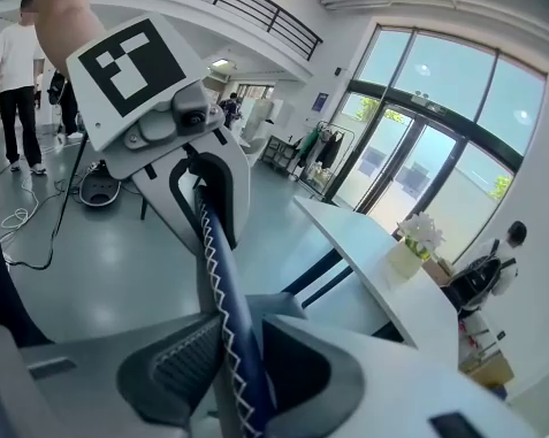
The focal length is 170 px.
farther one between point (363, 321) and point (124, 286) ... point (363, 321)
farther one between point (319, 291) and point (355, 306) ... point (355, 306)
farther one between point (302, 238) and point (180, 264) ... point (302, 238)
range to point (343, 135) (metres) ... 3.34
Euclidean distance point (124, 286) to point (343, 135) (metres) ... 4.05
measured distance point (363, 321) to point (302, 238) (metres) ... 1.12
